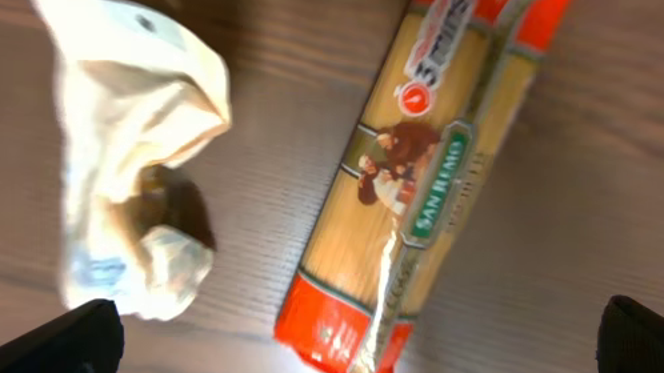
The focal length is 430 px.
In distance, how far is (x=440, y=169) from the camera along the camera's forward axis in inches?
10.07

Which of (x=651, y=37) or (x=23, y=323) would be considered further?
(x=23, y=323)

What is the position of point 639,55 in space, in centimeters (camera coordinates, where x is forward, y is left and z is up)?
(27.2, -19.5, 8.3)

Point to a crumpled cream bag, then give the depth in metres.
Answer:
[131,151], 0.256 metres

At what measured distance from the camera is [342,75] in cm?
28.5

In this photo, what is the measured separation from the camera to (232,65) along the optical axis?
28.8 centimetres

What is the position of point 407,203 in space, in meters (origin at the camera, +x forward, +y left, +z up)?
(0.261, -0.045, -0.010)

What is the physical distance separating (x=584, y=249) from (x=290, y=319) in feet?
0.680

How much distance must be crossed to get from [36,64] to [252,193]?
17.7 centimetres

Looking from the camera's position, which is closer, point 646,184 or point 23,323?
point 646,184

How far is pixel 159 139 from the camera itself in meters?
0.256

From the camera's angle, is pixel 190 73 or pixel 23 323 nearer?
pixel 190 73

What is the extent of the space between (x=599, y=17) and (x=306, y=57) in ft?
0.614

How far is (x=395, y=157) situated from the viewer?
25.9 centimetres

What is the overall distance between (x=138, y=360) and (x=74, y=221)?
0.123 meters

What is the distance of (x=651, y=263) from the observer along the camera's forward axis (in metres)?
0.298

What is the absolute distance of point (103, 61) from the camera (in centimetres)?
27.7

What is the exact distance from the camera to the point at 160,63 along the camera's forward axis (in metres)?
0.259
